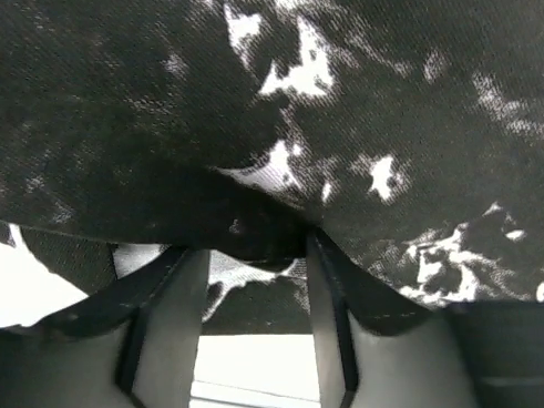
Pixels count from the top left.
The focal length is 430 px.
### Is the fabric at 359,51 more remote from the camera than the point at 290,224?
No

### what is distance between the fabric at 359,51 and the point at 191,248
7.1 cm or so.

### How long would a straight line from the point at 488,181 to the point at 290,224 be?
Around 6.1 cm, point to point.

### What's the range from the camera to the point at 194,19?
Close to 9.5 cm.

### how much further is the point at 191,248 than the point at 106,333 from the cam
My estimate is 6.4 cm.

### Give me the direct distance from the point at 70,254 to the point at 106,333.
Close to 8.8 cm.

